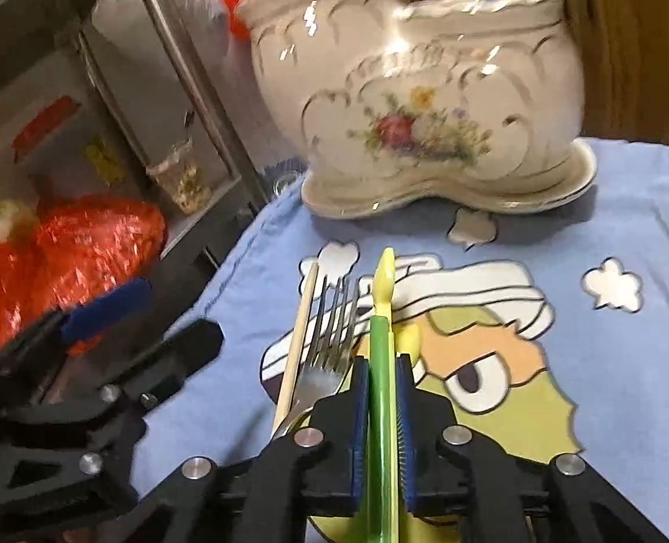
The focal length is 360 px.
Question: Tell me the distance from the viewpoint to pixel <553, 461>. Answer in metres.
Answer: 0.061

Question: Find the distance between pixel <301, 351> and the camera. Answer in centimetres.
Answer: 17.3

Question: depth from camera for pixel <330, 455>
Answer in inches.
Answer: 3.0

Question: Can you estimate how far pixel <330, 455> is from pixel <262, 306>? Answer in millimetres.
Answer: 138

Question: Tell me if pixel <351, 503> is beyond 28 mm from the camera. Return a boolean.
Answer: true

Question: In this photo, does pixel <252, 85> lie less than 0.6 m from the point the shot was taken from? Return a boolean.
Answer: false

